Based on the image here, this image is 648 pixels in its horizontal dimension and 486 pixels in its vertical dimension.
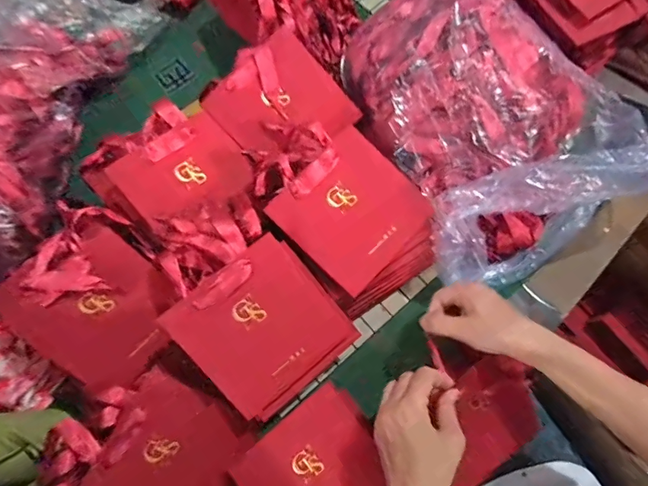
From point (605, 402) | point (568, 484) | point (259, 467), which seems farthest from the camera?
point (568, 484)

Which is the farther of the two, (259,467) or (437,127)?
(437,127)

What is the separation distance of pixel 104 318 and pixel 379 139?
0.38 metres

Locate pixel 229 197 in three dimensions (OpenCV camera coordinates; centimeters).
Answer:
(-11.1, -5.3, 51.7)

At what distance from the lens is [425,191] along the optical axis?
1.591ft

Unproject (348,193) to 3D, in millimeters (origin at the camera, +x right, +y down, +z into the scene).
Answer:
(29, -54, 464)

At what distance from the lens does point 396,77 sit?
1.612 ft

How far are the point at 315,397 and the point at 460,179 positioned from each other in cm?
30.5

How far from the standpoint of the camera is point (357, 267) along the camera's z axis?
1.491ft

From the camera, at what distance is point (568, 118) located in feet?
1.66

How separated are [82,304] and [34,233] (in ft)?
0.47

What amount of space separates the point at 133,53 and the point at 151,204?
13.89 inches

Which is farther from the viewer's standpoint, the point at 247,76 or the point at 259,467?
the point at 247,76

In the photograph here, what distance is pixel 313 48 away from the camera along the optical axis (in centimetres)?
64.2

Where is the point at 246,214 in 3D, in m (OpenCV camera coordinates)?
(-0.084, -0.030, 0.476)

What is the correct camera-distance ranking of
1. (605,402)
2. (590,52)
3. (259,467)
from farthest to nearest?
(590,52) > (259,467) > (605,402)

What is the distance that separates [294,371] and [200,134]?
29.4 centimetres

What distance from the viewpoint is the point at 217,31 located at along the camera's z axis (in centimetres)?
71.4

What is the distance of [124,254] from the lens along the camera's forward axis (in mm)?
487

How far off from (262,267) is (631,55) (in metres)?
0.62

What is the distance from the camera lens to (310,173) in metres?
0.47

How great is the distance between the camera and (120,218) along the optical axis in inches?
19.81

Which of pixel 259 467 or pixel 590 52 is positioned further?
pixel 590 52
